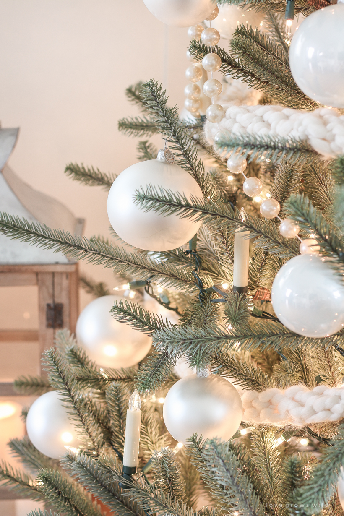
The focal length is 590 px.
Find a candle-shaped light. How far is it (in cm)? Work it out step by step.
Pixel: (132, 437)
Opposite edges: (127, 488), (136, 390)
Size in pixels = sqrt((136 - 127)**2 + (488 - 390)**2) = 98 px
True size ~ 9.0 cm
Depth = focal length * true size / size in pixels = 590 * 9.0 / 98 = 54.2 cm
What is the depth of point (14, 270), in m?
0.79
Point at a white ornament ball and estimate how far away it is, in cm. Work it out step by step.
Pixel: (150, 220)
Opposite edges: (144, 161), (157, 250)
Size in pixels = sqrt((157 - 144)**2 + (250 - 161)**2) = 90 px
True size ~ 7.4 cm
Depth = focal length * true size / size in pixels = 590 * 7.4 / 90 = 48.5 cm
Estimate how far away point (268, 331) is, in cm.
47.3
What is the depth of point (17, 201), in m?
0.78
